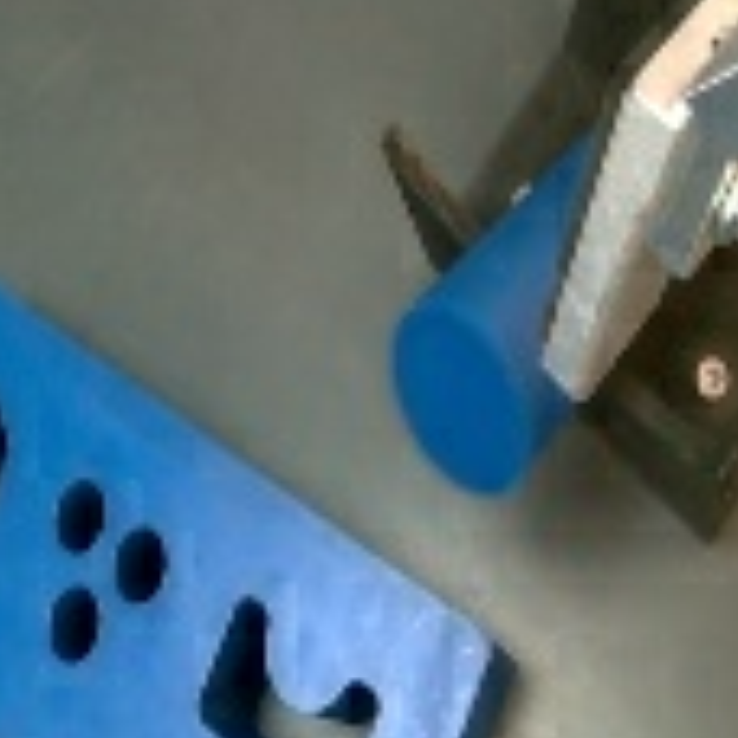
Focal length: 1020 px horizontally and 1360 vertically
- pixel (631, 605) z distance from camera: 333 mm
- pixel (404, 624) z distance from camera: 299 mm
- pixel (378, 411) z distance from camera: 368 mm
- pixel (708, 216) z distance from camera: 113 mm
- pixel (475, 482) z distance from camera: 253 mm
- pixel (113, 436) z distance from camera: 337 mm
